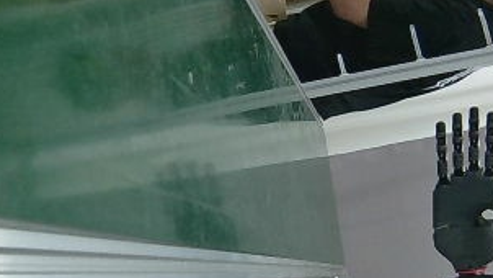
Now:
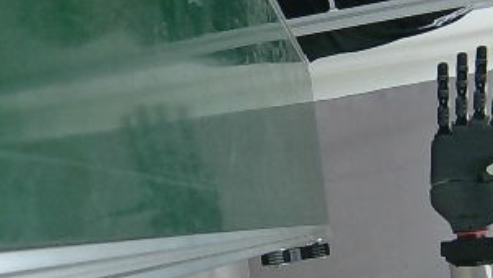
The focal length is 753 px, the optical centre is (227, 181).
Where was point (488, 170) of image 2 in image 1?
[483, 215]
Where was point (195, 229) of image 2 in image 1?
[248, 248]
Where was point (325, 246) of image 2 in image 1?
out of view
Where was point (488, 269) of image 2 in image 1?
out of view
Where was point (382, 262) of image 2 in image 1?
out of view
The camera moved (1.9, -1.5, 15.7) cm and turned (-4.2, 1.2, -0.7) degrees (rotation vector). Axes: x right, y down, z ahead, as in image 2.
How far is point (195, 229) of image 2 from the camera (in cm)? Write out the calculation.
Match in image 1: (248, 248)
Lens distortion: small
Corrected for the turn = (248, 248) rotated by (4.2, -1.2, 0.7) degrees = (232, 193)
Disparity in x = 232 - 195 = 37 px
Pixels from centre = 232 - 227 = 5 px
Depth = (focal length * move right - pixels from centre * move ahead) / disparity = (753 * 1.9 - 5 * 15.7) / 37 = (1430.7 - 78.5) / 37 = 1352.2 / 37 = 36.5 cm
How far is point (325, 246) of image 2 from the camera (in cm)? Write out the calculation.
Match in image 1: out of view, so can't triangulate
Estimated depth ~ 124.8 cm
